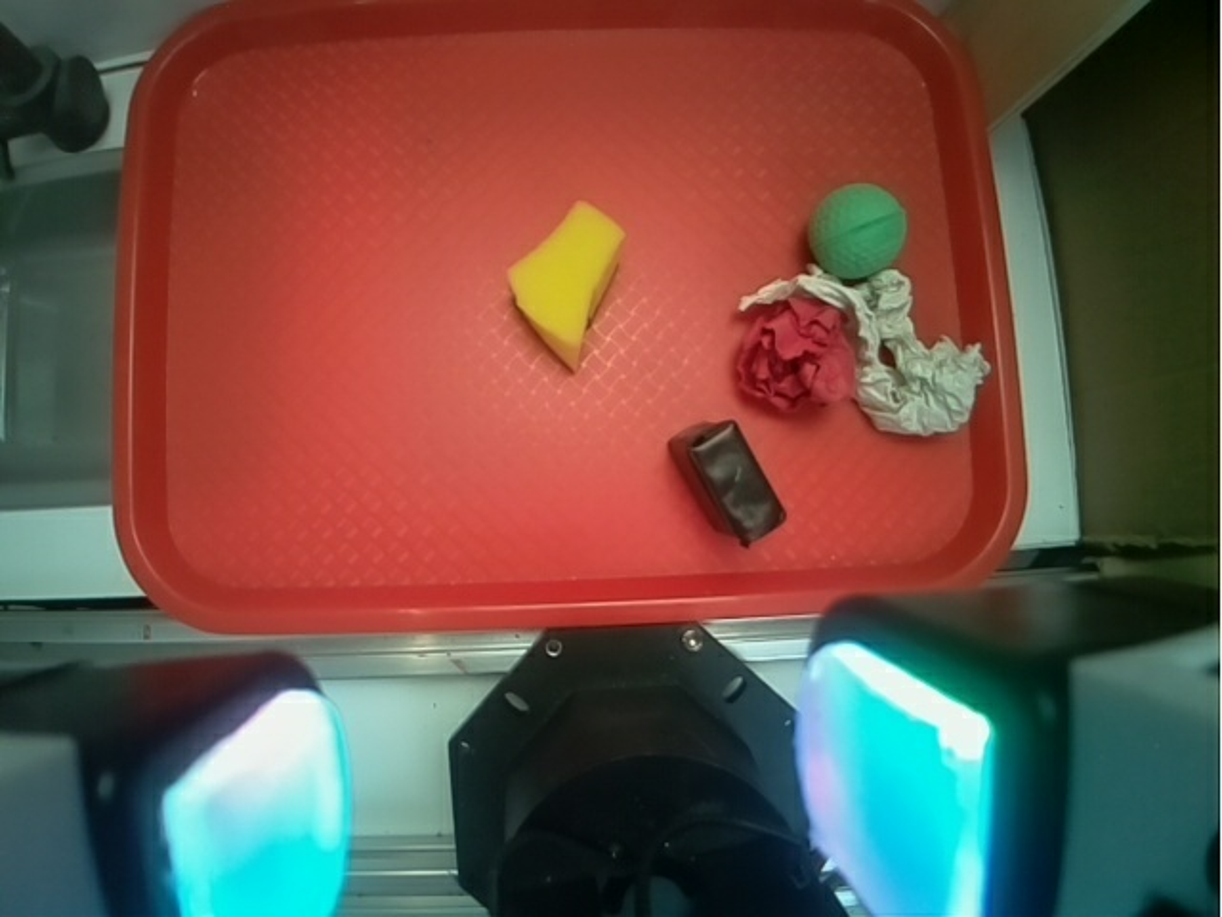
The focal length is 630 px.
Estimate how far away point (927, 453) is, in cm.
28.6
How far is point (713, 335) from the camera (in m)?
0.288
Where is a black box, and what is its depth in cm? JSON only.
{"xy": [728, 482], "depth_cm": 24.4}
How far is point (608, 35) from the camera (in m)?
0.295
